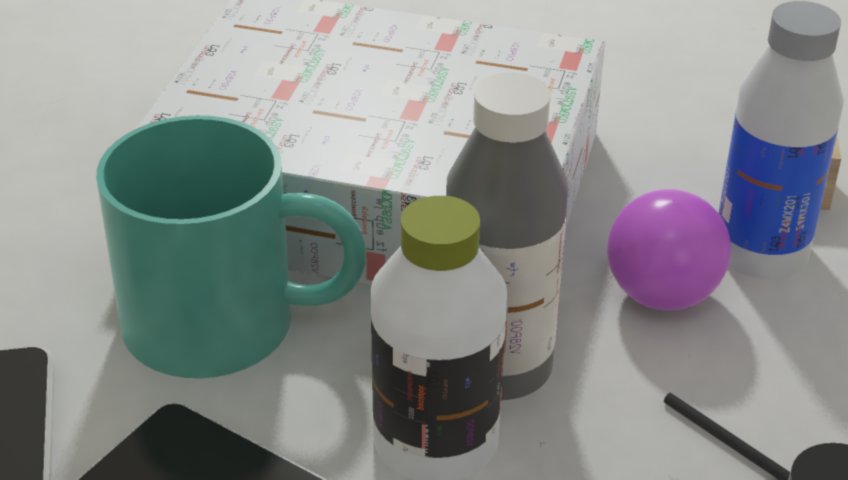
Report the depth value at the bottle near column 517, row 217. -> 23.1 inches.
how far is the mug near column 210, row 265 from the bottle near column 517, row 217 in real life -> 5.2 inches.
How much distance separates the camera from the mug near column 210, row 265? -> 24.4 inches.
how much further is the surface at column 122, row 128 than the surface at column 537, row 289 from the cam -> 7.7 inches.
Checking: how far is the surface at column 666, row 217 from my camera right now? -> 26.2 inches.
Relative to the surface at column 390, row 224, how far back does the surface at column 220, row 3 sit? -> 9.2 inches.
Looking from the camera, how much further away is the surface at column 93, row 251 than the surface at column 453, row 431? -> 5.2 inches.
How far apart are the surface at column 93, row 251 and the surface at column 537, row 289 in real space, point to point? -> 9.4 inches.
